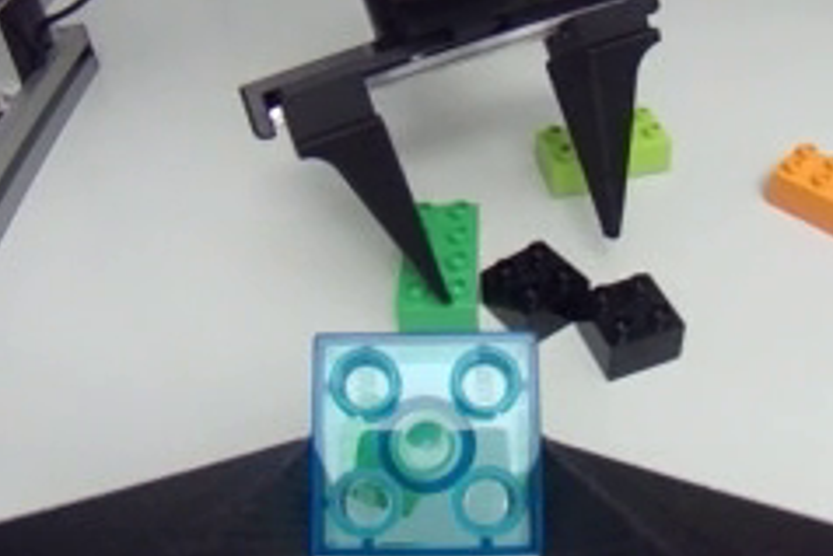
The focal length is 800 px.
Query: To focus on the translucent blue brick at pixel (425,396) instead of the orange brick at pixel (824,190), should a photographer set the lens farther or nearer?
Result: nearer
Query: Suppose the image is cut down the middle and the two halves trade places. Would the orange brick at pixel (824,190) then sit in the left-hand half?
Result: yes
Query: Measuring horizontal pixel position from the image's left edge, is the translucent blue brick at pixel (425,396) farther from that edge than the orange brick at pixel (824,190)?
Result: no
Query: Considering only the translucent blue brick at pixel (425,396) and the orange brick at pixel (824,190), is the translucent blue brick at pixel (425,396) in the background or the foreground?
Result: the foreground
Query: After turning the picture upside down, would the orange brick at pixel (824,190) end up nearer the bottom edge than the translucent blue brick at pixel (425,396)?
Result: yes
